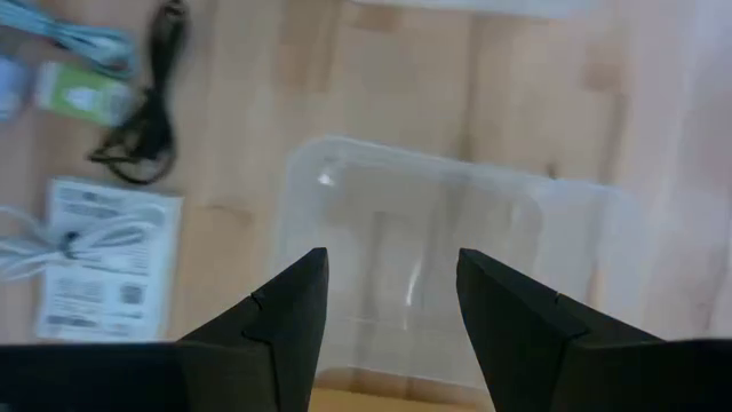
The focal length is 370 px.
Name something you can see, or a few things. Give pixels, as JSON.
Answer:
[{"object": "clear bin", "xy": [435, 263]}]

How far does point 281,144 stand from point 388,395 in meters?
0.209

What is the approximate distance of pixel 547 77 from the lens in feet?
0.889

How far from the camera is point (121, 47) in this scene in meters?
0.252

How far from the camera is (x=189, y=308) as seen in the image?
0.919 feet

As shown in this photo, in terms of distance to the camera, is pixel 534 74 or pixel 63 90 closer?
pixel 63 90

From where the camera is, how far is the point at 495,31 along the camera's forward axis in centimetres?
26.7

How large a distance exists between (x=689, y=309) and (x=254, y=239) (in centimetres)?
34.4

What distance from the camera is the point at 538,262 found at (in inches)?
11.19

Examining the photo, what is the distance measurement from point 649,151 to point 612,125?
0.035 metres

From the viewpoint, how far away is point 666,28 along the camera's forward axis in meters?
0.269

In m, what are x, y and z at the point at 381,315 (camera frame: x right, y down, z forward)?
(0.013, 0.083, 0.285)

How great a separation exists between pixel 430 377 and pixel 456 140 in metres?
0.184

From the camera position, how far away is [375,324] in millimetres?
286

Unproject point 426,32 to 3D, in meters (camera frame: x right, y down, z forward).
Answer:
(0.044, -0.125, 0.266)

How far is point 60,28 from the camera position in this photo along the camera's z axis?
246 mm

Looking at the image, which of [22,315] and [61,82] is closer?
[61,82]
